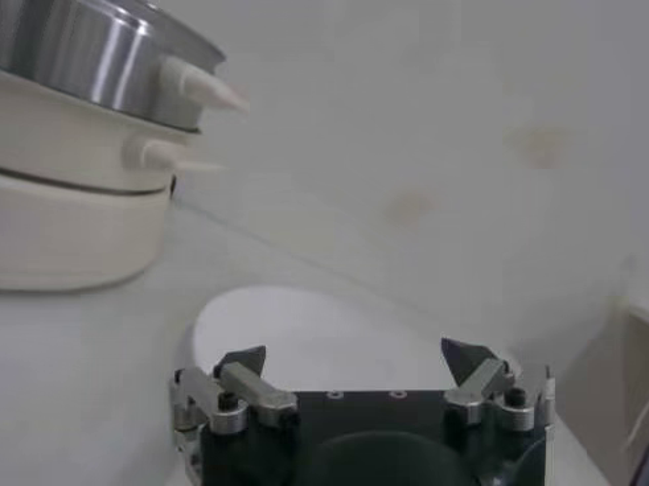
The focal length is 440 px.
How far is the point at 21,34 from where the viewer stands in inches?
9.94

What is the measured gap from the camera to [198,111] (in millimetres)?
396

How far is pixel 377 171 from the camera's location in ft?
2.240

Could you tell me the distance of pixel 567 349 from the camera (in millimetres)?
704

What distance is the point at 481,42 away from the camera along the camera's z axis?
2.082ft

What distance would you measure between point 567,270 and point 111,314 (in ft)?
2.138

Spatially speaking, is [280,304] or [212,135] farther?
[212,135]

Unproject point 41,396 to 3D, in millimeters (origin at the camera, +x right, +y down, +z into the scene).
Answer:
(-158, 86, 244)

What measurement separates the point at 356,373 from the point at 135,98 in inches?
11.59

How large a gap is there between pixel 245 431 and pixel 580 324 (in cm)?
71.3

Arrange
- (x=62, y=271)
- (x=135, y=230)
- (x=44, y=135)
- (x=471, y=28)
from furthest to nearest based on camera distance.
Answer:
(x=471, y=28) > (x=135, y=230) > (x=62, y=271) > (x=44, y=135)

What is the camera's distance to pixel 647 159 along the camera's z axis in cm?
64.3

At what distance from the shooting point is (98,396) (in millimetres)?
262

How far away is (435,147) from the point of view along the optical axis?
26.31 inches

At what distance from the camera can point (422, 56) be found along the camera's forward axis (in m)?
0.647

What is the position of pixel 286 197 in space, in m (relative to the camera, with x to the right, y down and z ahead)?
(-0.061, -0.073, 0.703)

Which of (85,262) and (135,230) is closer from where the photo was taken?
(85,262)

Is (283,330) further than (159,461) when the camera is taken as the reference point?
Yes

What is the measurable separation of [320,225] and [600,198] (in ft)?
1.438

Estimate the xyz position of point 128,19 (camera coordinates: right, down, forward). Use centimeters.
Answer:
(-12.6, -14.4, 28.4)

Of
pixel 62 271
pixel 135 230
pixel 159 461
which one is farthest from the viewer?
pixel 135 230

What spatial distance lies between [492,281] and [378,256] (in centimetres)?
18.9

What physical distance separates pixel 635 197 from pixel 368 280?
0.433 metres
